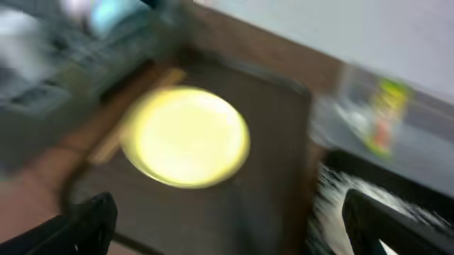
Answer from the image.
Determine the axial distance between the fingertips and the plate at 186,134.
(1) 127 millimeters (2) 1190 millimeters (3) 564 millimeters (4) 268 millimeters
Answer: 4
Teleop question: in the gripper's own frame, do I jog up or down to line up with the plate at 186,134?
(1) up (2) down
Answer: 2
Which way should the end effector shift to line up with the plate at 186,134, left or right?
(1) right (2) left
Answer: 2
